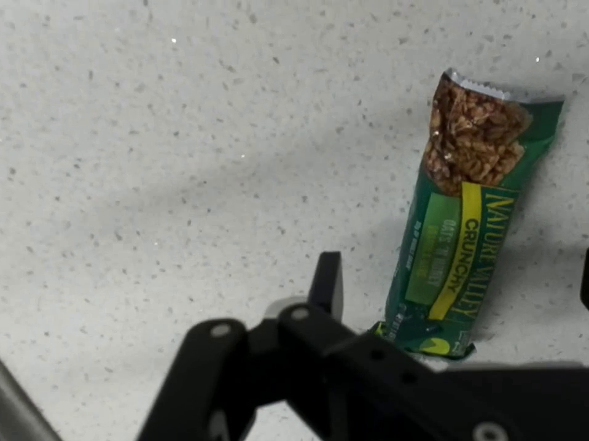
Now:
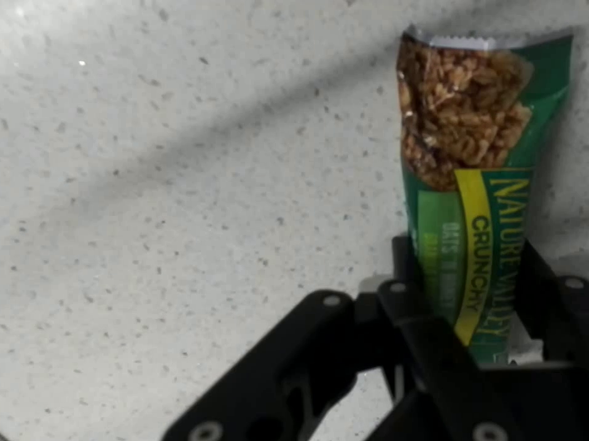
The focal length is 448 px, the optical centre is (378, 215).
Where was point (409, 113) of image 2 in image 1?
[437, 133]
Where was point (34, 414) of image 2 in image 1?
[32, 335]
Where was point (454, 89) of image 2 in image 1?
[473, 122]
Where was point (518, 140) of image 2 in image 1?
[511, 168]
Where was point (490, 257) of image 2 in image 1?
[473, 251]
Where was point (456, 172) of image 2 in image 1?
[463, 183]
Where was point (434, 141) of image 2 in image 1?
[452, 157]
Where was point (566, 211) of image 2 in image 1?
[530, 231]
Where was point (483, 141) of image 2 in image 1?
[487, 164]
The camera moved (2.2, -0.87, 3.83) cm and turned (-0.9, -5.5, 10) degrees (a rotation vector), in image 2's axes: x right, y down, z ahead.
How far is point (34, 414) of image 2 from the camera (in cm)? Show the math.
Match in image 1: (32, 335)
Lens distortion: small
Without the rotation = (32, 335) rotated by (0.9, 5.5, -10) degrees = (120, 371)
Parallax in x = 120 - 34 = 86 px
Pixels from centre = 120 - 378 = -258 px
Depth = (focal length * move right - pixels from centre * move ahead) / parallax = (448 * 2.2 - (-258) * 3.83) / 86 = (985.6 - (-988.14)) / 86 = 1973.74 / 86 = 23.0 cm
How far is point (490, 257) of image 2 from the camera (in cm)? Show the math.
Match in image 1: (473, 251)
Lens distortion: small
Without the rotation = (473, 251) rotated by (0.9, 5.5, -10) degrees = (523, 224)
Parallax in x = 523 - 490 = 33 px
Pixels from centre = 523 - 378 = 145 px
Depth = (focal length * move right - pixels from centre * move ahead) / parallax = (448 * 2.2 - 145 * 3.83) / 33 = (985.6 - 555.35) / 33 = 430.25 / 33 = 13.0 cm
